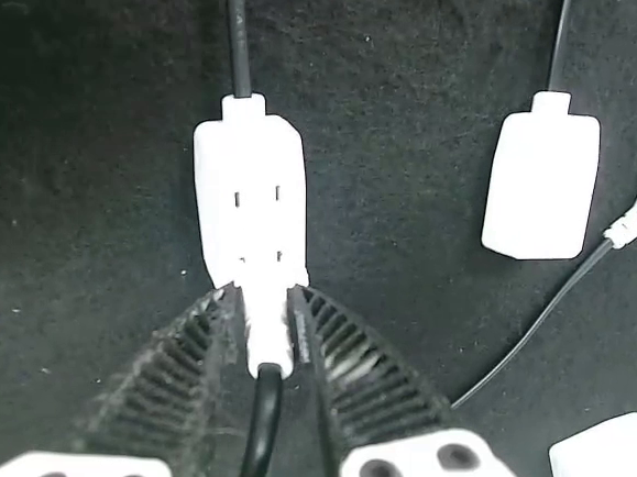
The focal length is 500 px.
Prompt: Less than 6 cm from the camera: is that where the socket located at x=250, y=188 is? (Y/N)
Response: N

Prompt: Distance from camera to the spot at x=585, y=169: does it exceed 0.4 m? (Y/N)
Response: N

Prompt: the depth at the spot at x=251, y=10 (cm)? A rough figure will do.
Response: roughly 14 cm

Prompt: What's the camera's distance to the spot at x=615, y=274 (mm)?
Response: roughly 218 mm

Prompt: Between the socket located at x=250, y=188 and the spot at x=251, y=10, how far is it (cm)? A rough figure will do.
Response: roughly 5 cm

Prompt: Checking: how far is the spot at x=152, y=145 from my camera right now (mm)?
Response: roughly 148 mm

